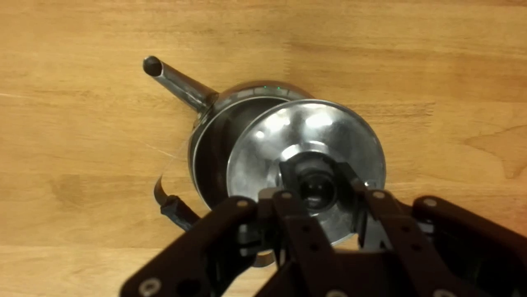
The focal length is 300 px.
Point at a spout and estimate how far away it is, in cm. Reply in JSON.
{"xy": [180, 83], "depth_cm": 19.3}
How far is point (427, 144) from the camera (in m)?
0.27
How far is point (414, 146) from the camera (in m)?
0.27
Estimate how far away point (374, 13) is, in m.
0.24
